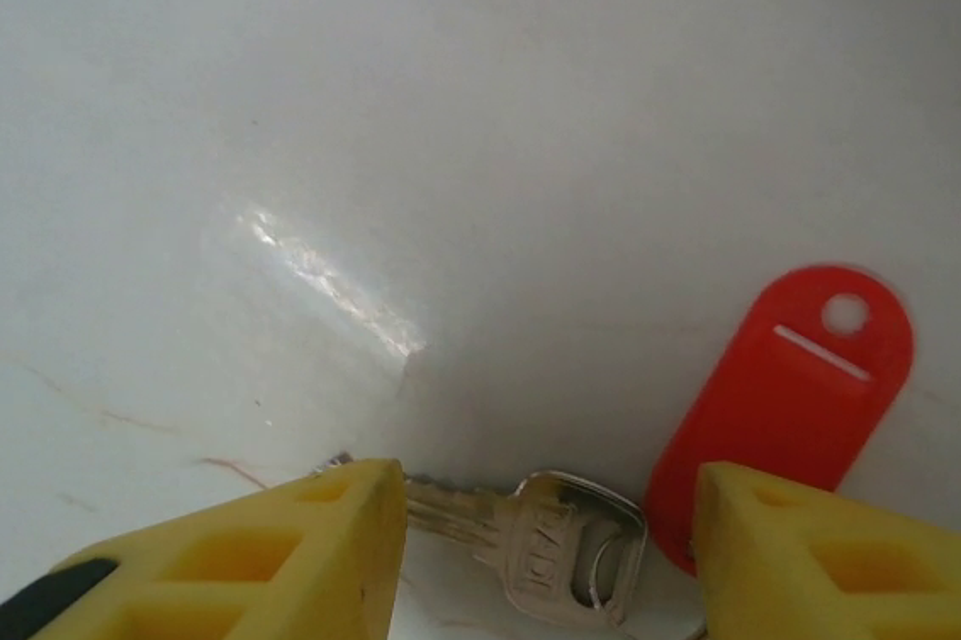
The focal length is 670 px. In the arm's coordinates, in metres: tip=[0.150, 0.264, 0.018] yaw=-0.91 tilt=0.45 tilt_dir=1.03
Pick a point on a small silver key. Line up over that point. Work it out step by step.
Small silver key: at (540, 547)
Where the gripper would land: (555, 478)
Error right in the picture ~ -0.002 m
Error up in the picture ~ -0.010 m
Picture right, in the arm's axes = (cos(yaw), sin(yaw)) = (cos(-0.91), sin(-0.91)) = (0.614, -0.790)
Picture up, in the arm's axes = (-sin(yaw), cos(yaw)) = (0.790, 0.614)
Move = error right * picture right + error up * picture up = -0.002 * (0.614, -0.790) + (-0.010) * (0.790, 0.614) = (-0.009, -0.005) m
Goal = tip + move = (0.150, 0.264) + (-0.009, -0.005) = (0.141, 0.259) m
Length of the move = sqrt((-0.009)**2 + (-0.005)**2) = 0.010 m
Already lined up (within 0.02 m)? 0.010 < 0.02, so yes
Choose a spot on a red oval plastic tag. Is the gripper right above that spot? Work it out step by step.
Red oval plastic tag: at (790, 394)
Where the gripper would land: (555, 478)
Error right in the picture ~ 0.033 m
Error up in the picture ~ 0.015 m
Picture right, in the arm's axes = (cos(yaw), sin(yaw)) = (cos(-0.91), sin(-0.91)) = (0.614, -0.790)
Picture up, in the arm's axes = (-sin(yaw), cos(yaw)) = (0.790, 0.614)
Move = error right * picture right + error up * picture up = 0.033 * (0.614, -0.790) + 0.015 * (0.790, 0.614) = (0.032, -0.017) m
Goal = tip + move = (0.150, 0.264) + (0.032, -0.017) = (0.182, 0.247) m
Length of the move = sqrt(0.032**2 + (-0.017)**2) = 0.036 m
Lined up (within 0.02 m)? 0.036 >= 0.02, so no
